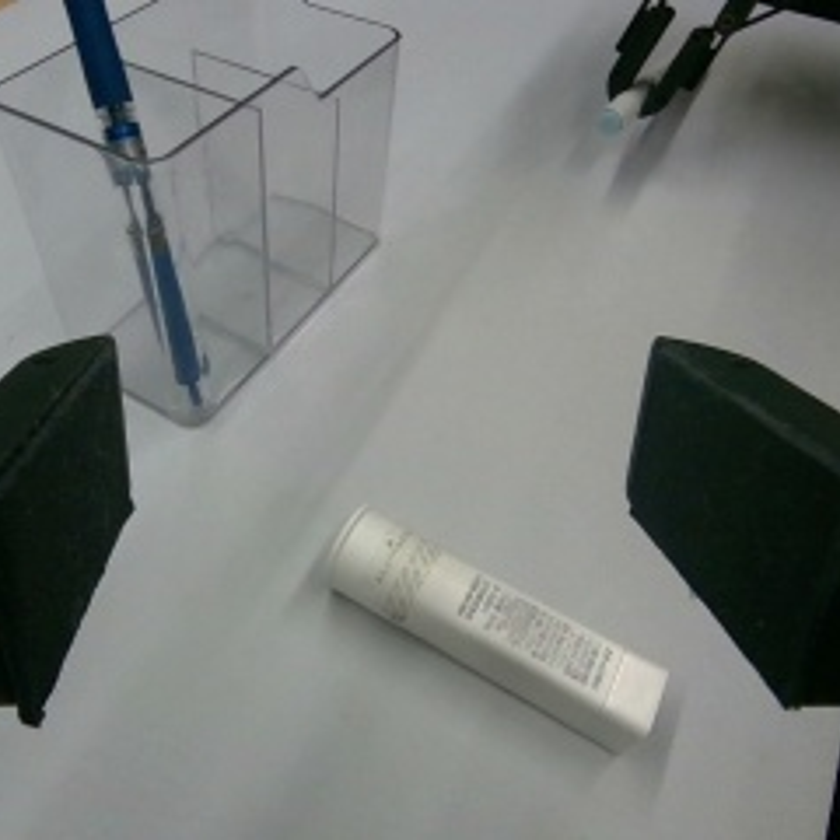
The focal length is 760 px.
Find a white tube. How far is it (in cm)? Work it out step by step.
Position in the image: (533, 652)
Opposite edges: (333, 544), (653, 719)
Size in the image = sqrt((653 - 333)**2 + (719 - 544)**2) = 365 px
True size ~ 8.8 cm
Depth = focal length * true size / size in the image = 760 * 8.8 / 365 = 18.3 cm
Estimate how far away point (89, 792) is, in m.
0.186
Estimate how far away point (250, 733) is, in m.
0.195
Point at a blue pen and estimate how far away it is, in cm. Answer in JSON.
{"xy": [96, 43], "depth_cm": 21.0}
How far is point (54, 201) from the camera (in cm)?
20.9
